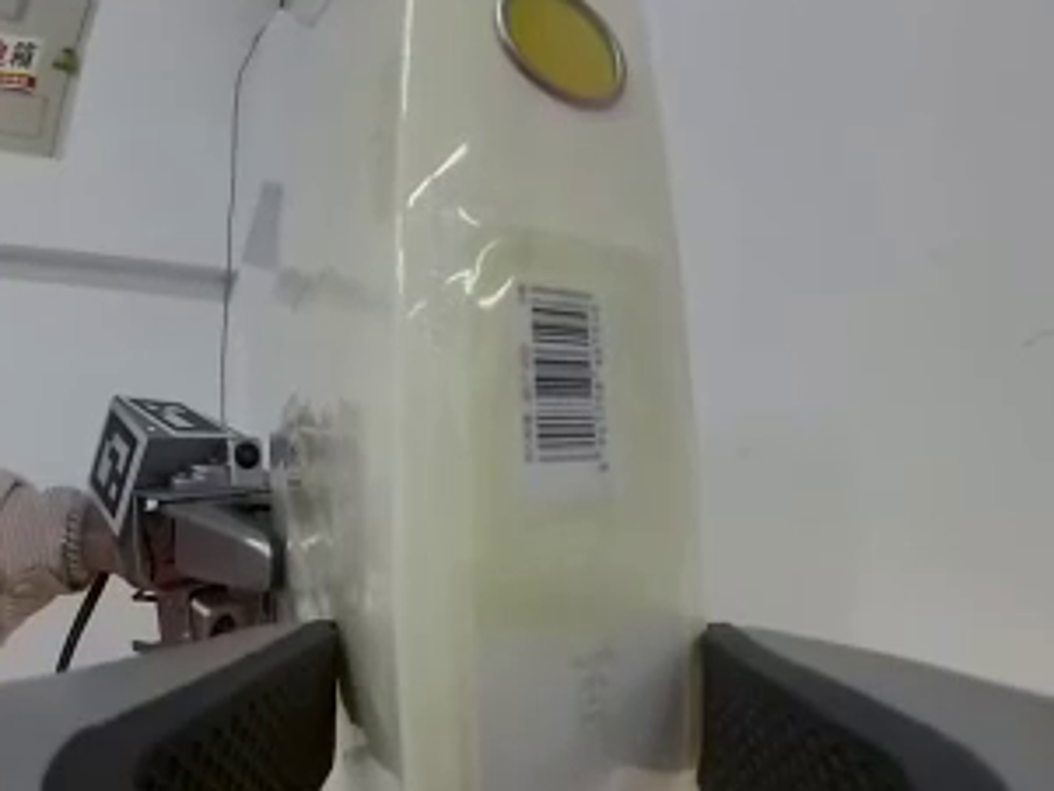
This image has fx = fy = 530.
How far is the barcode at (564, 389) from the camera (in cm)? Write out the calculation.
Actual size ~ 3.3 cm
Edges: (561, 287), (567, 462)
Apparent size = sqrt((567 - 561)**2 + (462 - 287)**2) = 175 px
Depth = focal length * actual size / apparent size = 530 * 3.3 / 175 = 10.0 cm
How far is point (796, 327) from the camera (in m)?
0.444
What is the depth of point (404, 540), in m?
0.085
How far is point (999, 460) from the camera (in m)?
0.325
